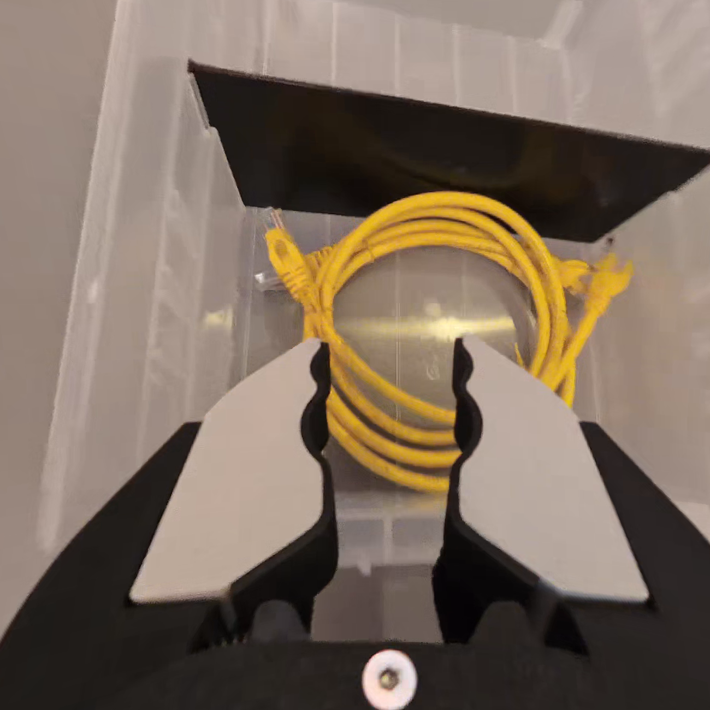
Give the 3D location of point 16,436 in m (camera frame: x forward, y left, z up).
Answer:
(0.185, 0.130, -0.033)

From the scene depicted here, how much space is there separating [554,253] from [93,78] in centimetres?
24.2

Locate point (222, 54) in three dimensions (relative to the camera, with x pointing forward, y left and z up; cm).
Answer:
(18.6, 5.0, 11.8)

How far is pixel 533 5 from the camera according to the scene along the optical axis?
247mm

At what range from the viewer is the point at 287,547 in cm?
6.7

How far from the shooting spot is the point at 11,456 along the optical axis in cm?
18.3

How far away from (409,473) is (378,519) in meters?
0.040

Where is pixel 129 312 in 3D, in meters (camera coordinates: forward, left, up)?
(0.112, 0.053, 0.010)

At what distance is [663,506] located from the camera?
2.67 inches

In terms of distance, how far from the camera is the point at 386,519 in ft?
0.479

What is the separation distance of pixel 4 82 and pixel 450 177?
20.6 cm

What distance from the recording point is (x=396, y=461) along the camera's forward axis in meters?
0.195

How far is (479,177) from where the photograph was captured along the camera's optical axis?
187 mm

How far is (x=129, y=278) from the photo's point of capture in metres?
0.113

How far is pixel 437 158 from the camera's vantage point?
0.582 ft
